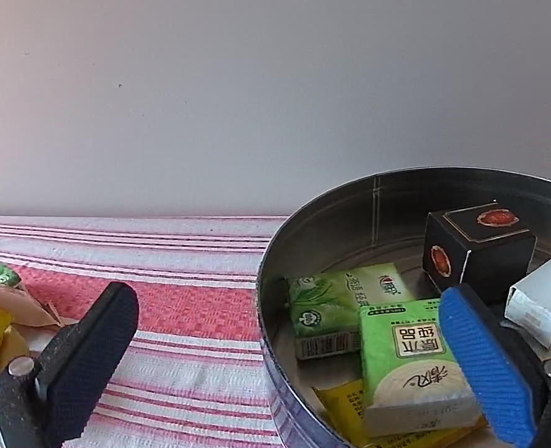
the yellow packet @ (383, 440) depth (from camera) - 0.142 m.
camera depth of the green tissue pack @ (407, 365) - 0.145 m.
the spot at pixel (102, 93) depth estimate - 0.337 m.
3D dist the green tissue pack @ (407, 365) to the yellow packet @ (383, 440) - 0.036 m.
